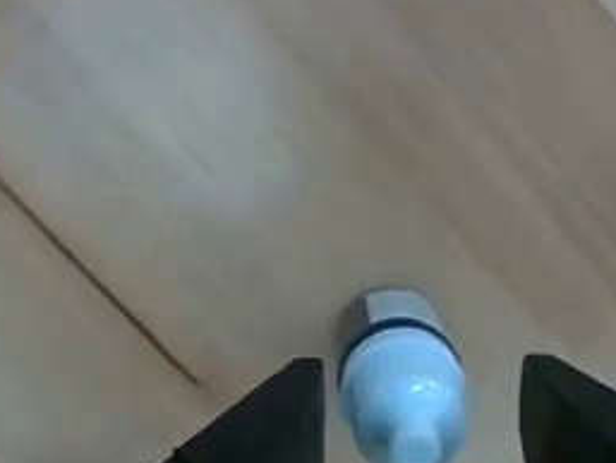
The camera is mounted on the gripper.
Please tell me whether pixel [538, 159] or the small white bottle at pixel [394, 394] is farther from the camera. The more distant is pixel [538, 159].
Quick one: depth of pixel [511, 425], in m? 0.14 meters.
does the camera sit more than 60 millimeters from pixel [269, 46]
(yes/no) yes
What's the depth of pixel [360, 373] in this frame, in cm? Depth: 11 centimeters.
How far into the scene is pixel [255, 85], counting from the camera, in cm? Approximately 13 centimeters.
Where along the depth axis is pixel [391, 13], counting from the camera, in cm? That's 13 centimeters.
